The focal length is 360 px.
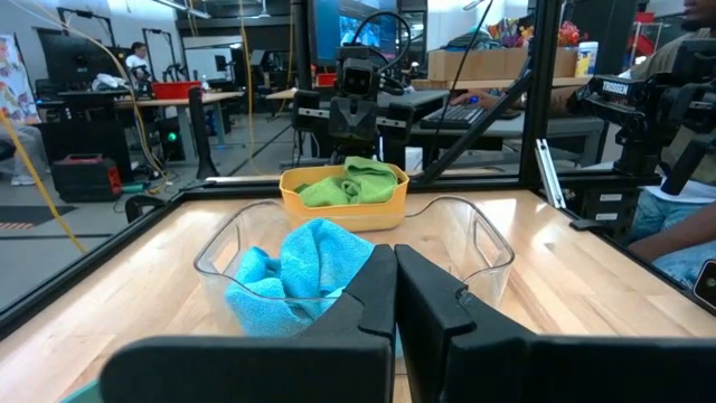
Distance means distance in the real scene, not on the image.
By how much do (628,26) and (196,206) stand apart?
2.992 m

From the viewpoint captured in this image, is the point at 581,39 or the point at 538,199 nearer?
the point at 538,199

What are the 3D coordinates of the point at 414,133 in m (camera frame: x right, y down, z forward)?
(0.166, -0.221, 1.125)

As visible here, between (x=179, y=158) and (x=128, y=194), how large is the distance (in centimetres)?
109.2

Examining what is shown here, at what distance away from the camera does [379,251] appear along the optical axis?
99 mm

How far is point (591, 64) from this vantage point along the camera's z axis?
2.321 m

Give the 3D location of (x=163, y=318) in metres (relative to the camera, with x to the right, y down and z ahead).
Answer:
(-0.217, 0.125, 0.396)

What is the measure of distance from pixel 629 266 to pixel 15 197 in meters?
4.843

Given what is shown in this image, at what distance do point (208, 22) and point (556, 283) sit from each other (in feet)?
18.288

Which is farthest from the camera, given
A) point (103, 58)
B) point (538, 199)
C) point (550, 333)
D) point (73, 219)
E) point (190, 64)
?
point (190, 64)

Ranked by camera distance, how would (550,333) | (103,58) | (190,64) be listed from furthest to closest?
(190,64) → (103,58) → (550,333)

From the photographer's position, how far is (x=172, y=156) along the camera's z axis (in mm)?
4458

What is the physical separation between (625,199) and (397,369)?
706 millimetres

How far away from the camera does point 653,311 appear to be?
0.377m

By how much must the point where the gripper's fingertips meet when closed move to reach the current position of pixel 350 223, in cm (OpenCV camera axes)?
(-2.6, 0.9, 45.3)

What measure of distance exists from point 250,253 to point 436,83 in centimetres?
217.8

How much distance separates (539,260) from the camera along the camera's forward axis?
0.489m

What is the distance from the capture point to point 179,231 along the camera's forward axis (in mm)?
611

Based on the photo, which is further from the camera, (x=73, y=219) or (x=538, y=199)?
(x=73, y=219)

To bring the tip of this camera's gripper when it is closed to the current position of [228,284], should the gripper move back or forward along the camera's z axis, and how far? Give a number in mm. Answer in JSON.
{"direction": "forward", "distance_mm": 190}

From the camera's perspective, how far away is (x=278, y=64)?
5022 millimetres

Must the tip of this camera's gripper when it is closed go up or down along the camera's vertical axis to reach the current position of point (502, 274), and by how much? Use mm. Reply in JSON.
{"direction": "down", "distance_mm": 36}

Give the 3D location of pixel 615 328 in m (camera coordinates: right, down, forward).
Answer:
(0.256, 0.124, 0.361)

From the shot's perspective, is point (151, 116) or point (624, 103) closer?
point (624, 103)

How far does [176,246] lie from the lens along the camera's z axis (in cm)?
55.7

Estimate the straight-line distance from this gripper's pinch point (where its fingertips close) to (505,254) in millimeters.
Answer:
223

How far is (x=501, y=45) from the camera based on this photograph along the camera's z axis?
2357 mm
